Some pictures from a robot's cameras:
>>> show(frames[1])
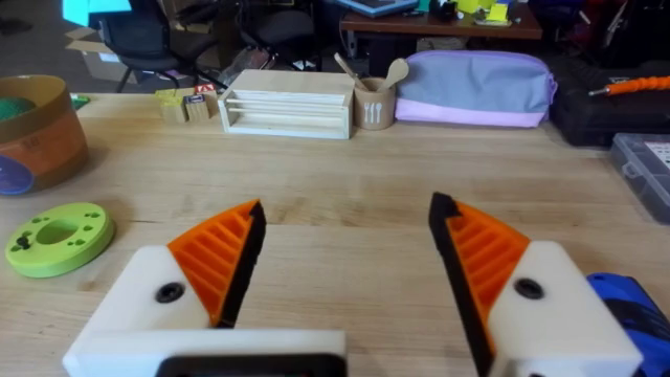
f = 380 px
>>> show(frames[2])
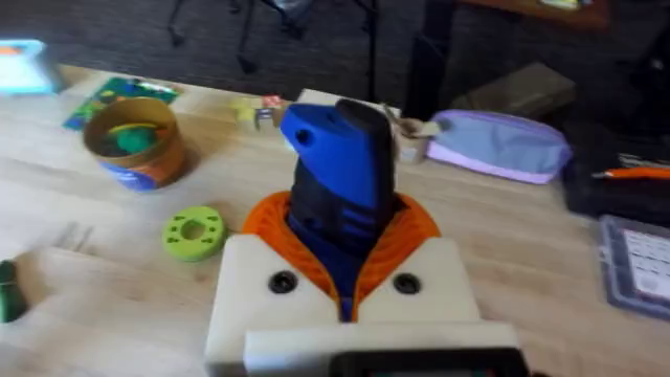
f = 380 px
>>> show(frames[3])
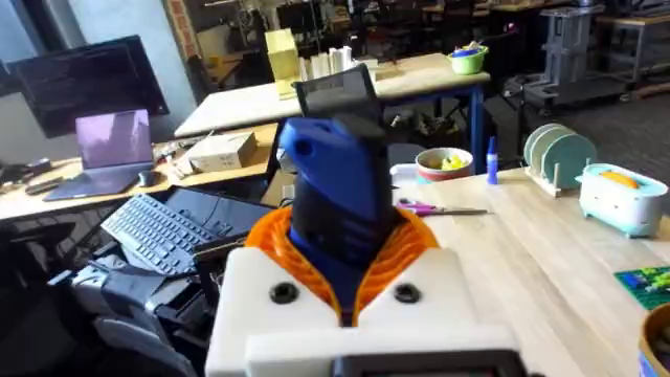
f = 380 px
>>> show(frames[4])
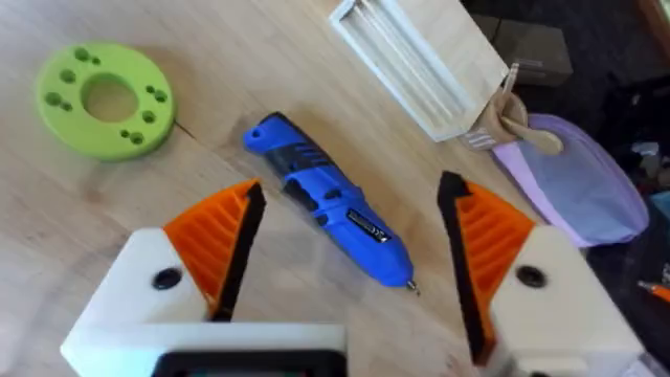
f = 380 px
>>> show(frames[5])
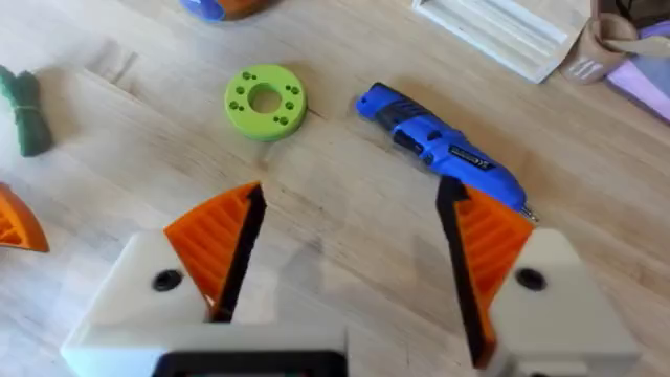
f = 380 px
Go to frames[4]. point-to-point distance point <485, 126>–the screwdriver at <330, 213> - 22.4 cm
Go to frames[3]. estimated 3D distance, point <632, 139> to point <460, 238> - 288.3 cm
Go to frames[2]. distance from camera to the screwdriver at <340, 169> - 16.2 cm
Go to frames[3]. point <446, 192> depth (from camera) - 90.5 cm
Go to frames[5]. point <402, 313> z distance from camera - 39.3 cm
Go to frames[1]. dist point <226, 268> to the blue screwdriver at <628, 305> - 31.9 cm
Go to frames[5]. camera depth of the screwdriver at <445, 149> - 40.3 cm
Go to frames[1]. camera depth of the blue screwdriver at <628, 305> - 30.0 cm
